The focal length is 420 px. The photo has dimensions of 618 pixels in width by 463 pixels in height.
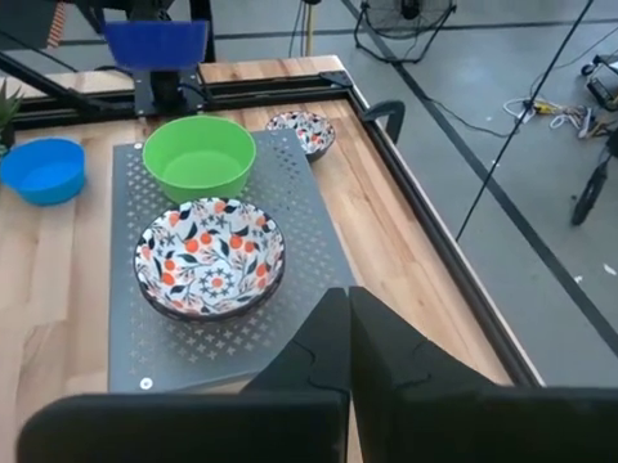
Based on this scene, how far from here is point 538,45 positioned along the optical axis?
3.151 m

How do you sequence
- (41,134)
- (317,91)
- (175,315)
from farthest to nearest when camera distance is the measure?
(317,91) > (41,134) > (175,315)

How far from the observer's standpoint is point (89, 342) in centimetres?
50.5

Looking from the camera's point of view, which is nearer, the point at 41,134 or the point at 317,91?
the point at 41,134

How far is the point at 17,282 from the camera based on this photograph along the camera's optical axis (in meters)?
0.549

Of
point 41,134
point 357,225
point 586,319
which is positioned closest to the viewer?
point 357,225

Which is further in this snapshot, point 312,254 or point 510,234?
point 510,234

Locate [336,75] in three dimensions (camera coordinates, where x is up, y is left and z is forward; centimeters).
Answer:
(34.8, -6.2, 93.1)

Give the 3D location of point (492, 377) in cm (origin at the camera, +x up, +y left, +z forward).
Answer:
(-18.5, -23.2, 52.3)

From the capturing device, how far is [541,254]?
1767mm

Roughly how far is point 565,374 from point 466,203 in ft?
2.705

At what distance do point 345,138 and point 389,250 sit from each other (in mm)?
277

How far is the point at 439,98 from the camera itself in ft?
8.368

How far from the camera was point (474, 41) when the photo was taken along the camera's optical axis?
10.240 ft

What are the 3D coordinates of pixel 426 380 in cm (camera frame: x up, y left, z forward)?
(-2.2, -1.7, 6.1)

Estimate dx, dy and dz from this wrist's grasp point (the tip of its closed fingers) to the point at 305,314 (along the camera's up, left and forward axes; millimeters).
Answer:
(-57, 13, 277)

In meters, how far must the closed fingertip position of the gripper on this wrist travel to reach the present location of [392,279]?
0.511

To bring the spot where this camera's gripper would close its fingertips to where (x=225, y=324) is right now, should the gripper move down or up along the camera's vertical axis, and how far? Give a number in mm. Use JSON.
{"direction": "down", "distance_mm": 64}

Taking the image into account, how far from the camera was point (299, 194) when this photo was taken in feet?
1.594

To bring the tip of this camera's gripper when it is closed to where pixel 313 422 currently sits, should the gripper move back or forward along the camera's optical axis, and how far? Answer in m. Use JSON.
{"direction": "back", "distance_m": 0.074}

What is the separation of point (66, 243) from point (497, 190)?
6.249ft

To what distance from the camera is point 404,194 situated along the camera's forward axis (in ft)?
2.368

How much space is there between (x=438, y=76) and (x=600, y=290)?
5.491 feet

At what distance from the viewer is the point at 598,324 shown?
61.17 inches

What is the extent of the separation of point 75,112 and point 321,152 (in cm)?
46.4

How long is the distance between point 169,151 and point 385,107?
1.612 ft

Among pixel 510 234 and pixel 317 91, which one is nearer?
pixel 317 91
